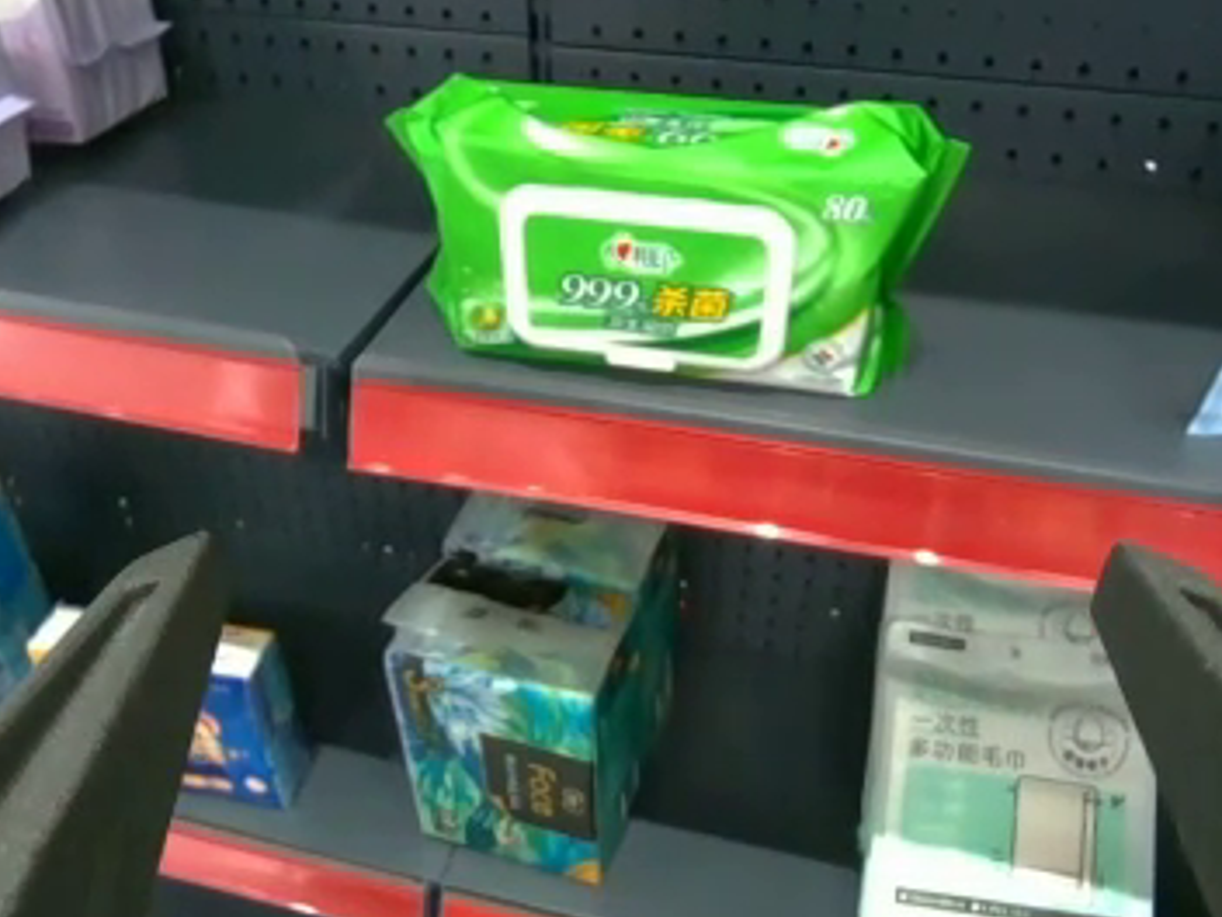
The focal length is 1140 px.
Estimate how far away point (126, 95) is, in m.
0.67
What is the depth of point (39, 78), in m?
0.62
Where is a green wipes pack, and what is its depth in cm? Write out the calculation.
Pixel: (678, 230)
Opposite edges: (439, 222), (914, 252)
Size in pixels = √((914 − 439)² + (252 − 222)²) = 476 px
True size ≈ 18.6 cm
Depth = focal length × true size / size in pixels = 1140 × 18.6 / 476 = 44.5 cm
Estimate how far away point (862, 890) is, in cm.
70.9
